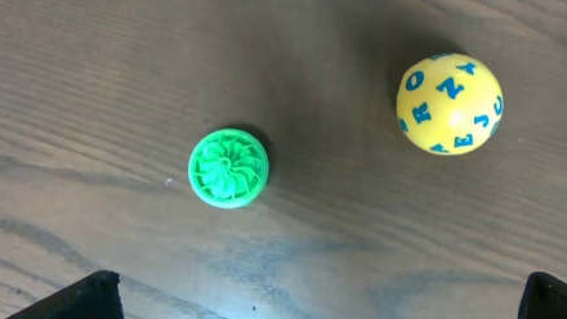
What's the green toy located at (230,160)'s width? around 5.1 cm
